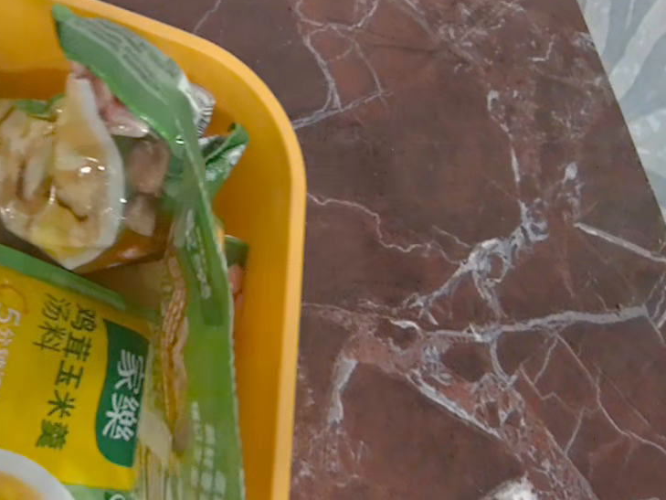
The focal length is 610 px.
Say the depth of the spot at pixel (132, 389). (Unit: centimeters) 21
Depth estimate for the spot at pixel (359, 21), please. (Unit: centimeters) 35
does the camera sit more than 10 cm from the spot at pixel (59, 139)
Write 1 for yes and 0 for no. 1
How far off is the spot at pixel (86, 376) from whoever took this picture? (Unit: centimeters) 20
